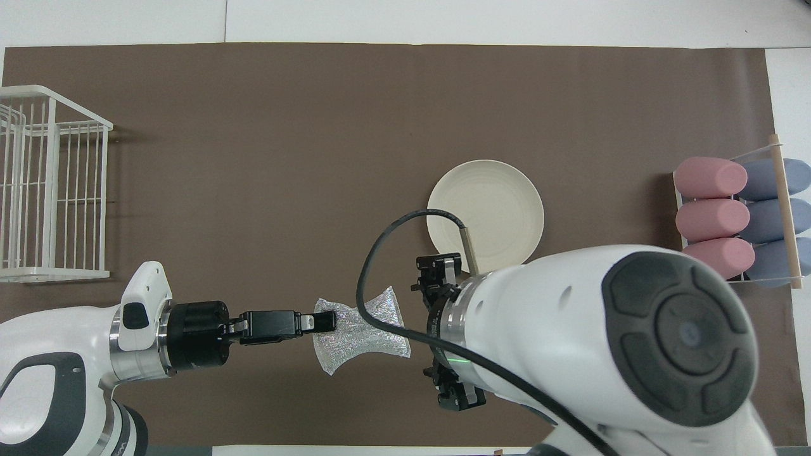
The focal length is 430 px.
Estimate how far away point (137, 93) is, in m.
0.887
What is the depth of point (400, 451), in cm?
81.3
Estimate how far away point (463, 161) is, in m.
0.869
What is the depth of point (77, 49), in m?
0.916
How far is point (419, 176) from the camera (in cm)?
87.6
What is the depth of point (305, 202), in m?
0.869
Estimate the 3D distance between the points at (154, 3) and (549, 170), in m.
0.898
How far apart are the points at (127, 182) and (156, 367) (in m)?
0.565
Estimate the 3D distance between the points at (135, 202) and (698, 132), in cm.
114.2
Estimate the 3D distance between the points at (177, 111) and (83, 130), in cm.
19.2
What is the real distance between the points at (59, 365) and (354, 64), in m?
0.703
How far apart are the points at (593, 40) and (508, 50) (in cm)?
18.2
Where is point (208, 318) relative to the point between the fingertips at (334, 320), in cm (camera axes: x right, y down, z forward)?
-12.9, -1.2, -4.9
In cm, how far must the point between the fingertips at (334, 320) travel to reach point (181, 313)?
16.7
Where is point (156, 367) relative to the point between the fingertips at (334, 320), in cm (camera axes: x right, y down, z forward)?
-17.6, 3.5, -6.6
